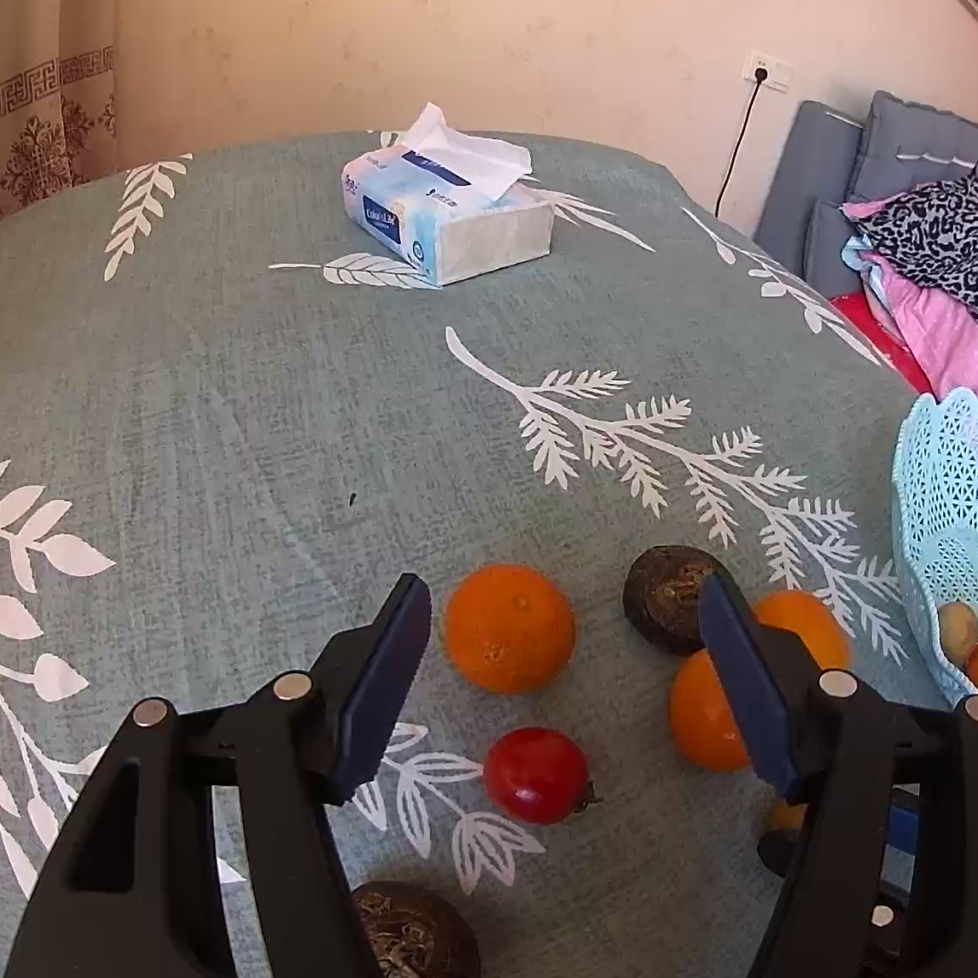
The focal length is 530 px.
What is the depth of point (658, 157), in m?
1.19
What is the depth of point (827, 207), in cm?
124.7
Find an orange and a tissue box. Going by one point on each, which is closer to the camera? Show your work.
Orange: at (509, 628), depth: about 13.9 cm
Tissue box: at (447, 216), depth: about 26.1 cm
Depths: 13.9 < 26.1
Closer: orange
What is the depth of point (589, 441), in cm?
23.2
